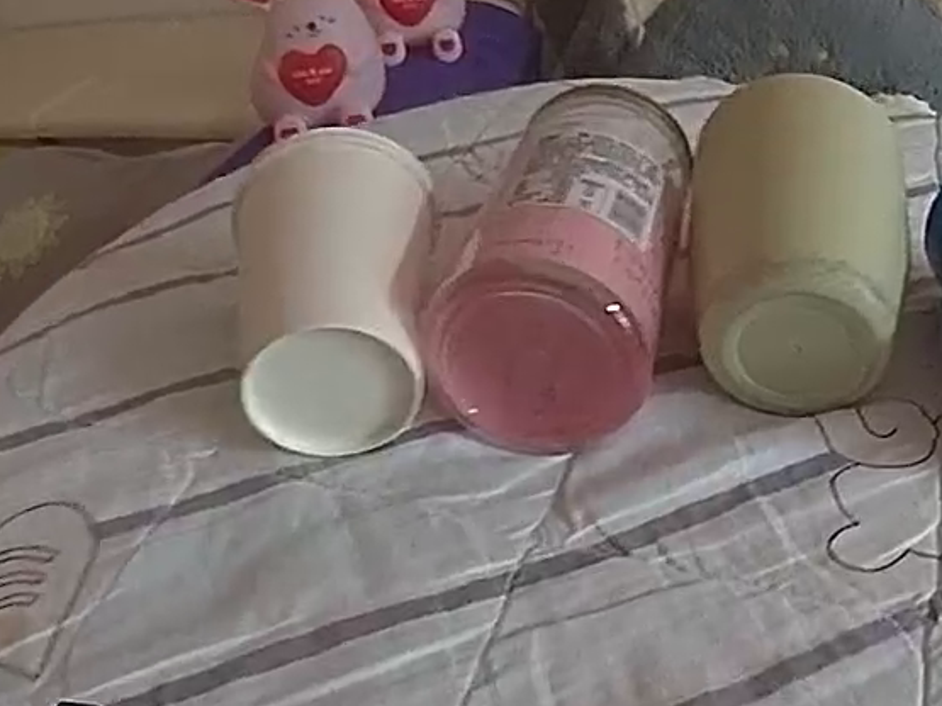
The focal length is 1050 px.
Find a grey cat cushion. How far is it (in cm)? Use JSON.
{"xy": [793, 5], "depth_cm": 91.9}
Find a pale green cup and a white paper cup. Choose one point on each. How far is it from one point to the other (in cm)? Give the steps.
Pale green cup: pixel (796, 260), depth: about 29.7 cm
White paper cup: pixel (333, 302), depth: about 29.3 cm
Gap in the image plane: about 13.4 cm
Depth gap = 29.7 - 29.3 = 0.4 cm
Distance = sqrt(gap in the image plane^2 + depth gap^2) = sqrt(13.4^2 + 0.4^2) = 13.4 cm
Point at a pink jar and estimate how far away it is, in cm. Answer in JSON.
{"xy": [564, 294], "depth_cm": 28.9}
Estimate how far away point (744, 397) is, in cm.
32.5
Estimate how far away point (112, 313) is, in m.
0.382
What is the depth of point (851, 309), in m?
0.296
